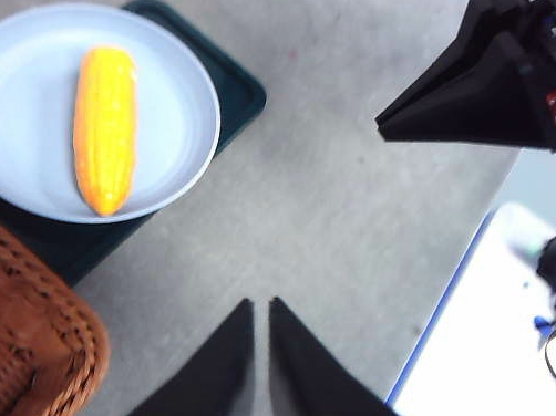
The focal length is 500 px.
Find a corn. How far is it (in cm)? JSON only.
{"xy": [106, 104], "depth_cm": 40.3}
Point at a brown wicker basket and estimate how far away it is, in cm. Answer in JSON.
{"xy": [3, 350], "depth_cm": 32.3}
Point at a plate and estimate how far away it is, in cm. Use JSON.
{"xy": [11, 93], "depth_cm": 41.5}
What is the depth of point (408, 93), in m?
0.28
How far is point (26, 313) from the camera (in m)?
0.31
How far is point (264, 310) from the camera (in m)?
0.40
